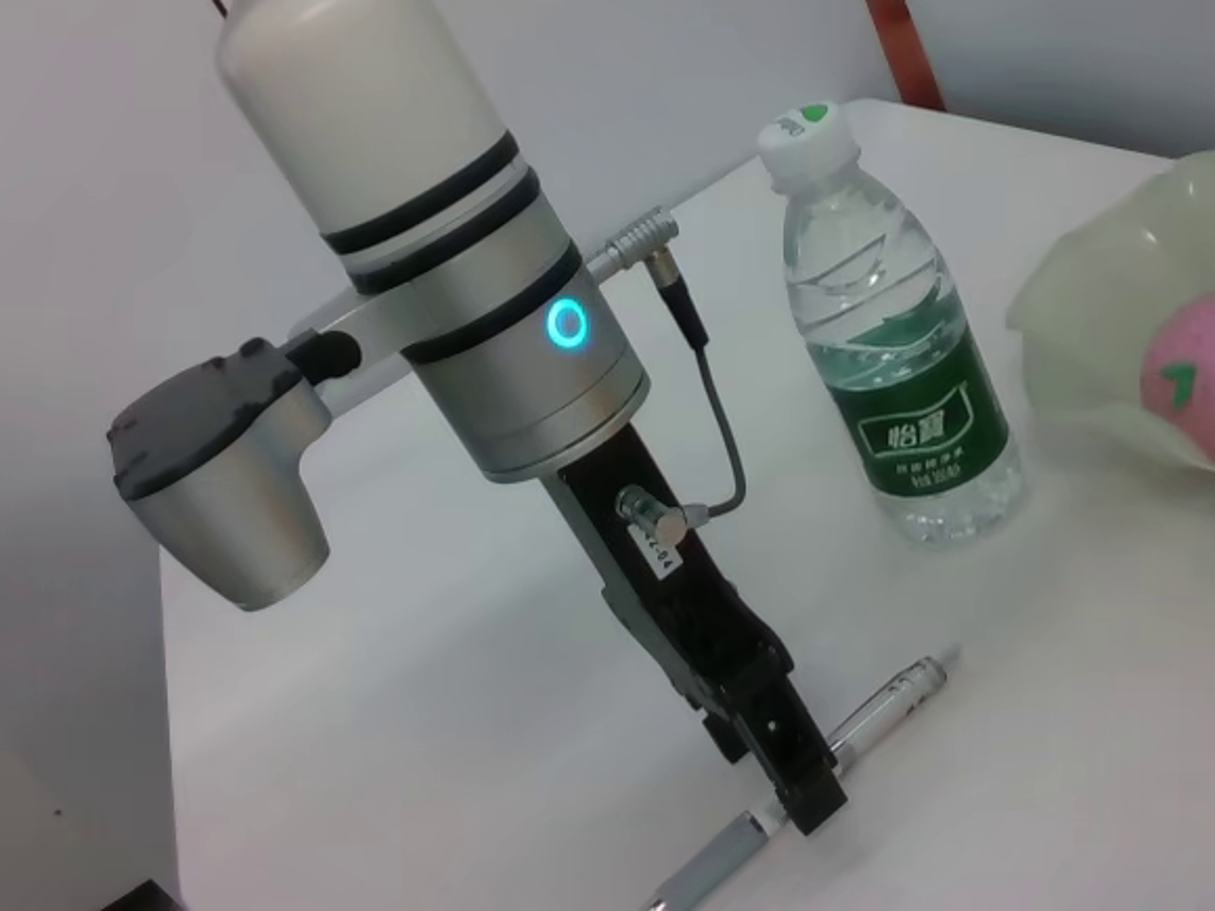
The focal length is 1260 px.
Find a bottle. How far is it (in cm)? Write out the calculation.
Position in the image: (876, 308)
Opposite edges: (787, 113), (981, 533)
Span in pixels = √((981 − 787)² + (533 − 113)²) = 463 px
Actual span ≈ 18.2 cm
Distance = focal length × actual span ÷ span in pixels = 1260 × 18.2 ÷ 463 = 49.5 cm
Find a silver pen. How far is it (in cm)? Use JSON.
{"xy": [924, 679], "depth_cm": 44.3}
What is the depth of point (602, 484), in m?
0.35
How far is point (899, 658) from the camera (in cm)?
46.8
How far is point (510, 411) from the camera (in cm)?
33.3
